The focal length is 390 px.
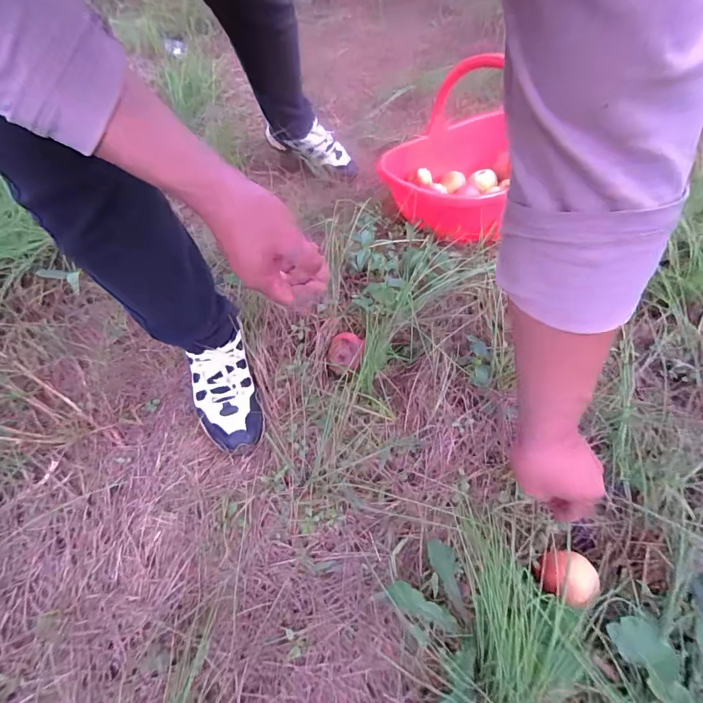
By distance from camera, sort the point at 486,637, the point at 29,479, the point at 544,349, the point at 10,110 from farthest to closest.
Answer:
the point at 29,479 > the point at 486,637 > the point at 544,349 > the point at 10,110

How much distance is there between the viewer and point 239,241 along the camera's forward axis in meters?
0.337

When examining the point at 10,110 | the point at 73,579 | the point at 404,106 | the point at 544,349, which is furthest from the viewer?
the point at 404,106

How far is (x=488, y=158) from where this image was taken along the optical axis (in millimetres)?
1067

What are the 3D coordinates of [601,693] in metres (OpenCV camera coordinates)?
(0.252, 0.345, 0.398)

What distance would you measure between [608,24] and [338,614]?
63.8cm

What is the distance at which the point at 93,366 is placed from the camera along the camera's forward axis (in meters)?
0.703

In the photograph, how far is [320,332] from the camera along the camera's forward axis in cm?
72.2

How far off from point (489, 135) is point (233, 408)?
975 mm

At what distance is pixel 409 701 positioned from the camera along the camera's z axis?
479mm

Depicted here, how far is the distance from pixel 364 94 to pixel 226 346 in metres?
1.165

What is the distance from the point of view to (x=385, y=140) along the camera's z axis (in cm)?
124.4

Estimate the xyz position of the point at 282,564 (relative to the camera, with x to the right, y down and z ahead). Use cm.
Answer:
(-10.2, 31.3, 57.0)

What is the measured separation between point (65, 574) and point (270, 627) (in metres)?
0.298

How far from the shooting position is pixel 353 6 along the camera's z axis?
176.9 cm

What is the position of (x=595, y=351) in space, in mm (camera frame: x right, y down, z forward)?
(200, 0, 324)

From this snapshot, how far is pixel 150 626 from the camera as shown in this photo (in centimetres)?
51.1

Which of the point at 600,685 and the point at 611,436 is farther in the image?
the point at 611,436

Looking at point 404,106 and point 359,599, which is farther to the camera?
point 404,106

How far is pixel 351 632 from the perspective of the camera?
0.529 metres

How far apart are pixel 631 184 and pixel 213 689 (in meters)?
0.660

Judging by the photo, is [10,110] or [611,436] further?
[611,436]

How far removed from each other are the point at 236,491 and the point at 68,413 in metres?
0.324
